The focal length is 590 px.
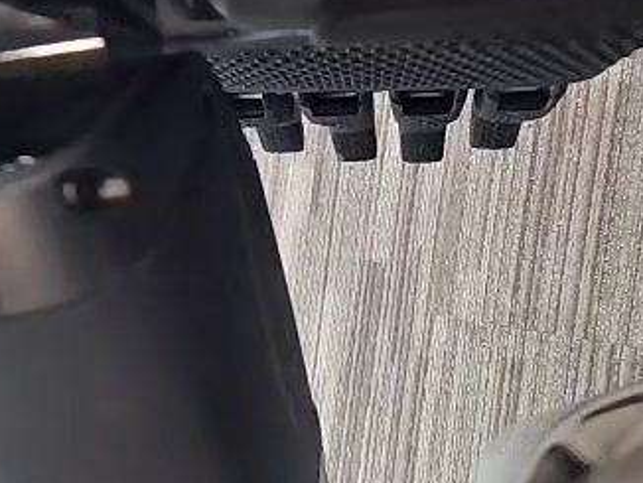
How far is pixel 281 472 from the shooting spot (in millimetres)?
67

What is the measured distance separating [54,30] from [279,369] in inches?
1.59

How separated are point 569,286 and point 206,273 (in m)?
0.541

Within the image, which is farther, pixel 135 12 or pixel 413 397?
pixel 413 397

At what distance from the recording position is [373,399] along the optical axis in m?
0.635

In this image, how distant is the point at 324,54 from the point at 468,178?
0.546 metres

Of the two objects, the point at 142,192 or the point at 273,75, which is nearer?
the point at 142,192

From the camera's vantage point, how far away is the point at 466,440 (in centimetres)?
58.1

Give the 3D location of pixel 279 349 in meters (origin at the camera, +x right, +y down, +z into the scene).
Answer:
(-0.005, 0.013, 0.069)

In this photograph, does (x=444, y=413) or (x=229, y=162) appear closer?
(x=229, y=162)

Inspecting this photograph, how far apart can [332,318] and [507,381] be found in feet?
0.669

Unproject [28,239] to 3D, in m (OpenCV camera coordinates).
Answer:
(-0.022, 0.000, 0.046)

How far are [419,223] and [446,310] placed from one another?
3.77 inches

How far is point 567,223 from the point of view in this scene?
0.543m

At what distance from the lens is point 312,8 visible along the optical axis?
51 mm

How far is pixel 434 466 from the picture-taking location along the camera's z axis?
0.596m

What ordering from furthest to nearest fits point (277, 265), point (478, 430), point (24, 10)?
point (478, 430) → point (277, 265) → point (24, 10)

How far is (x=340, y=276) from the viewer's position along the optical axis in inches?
26.19

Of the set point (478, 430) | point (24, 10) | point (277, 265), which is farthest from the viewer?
point (478, 430)

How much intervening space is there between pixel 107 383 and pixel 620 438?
103 mm

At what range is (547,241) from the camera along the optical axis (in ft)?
1.808

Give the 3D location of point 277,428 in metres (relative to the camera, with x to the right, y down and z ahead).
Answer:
(-0.005, 0.021, 0.066)

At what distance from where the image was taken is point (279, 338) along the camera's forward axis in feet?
0.227
